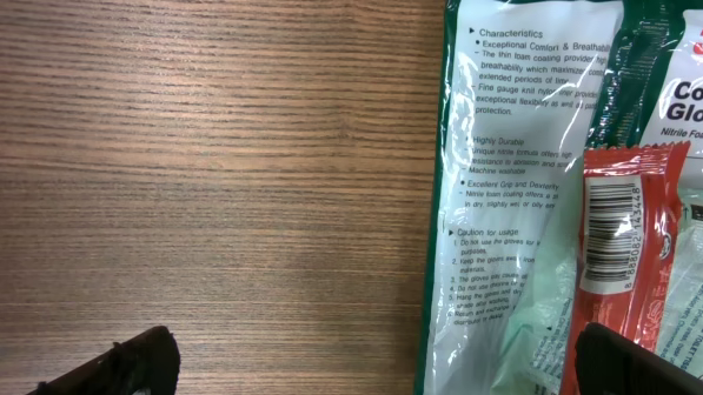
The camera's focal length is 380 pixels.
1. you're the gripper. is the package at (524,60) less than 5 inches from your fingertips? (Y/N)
Y
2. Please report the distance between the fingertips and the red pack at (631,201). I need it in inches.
3.0 inches
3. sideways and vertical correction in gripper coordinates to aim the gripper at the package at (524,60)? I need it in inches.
1.9 inches right, 2.5 inches up
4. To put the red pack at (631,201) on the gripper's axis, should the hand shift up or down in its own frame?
up
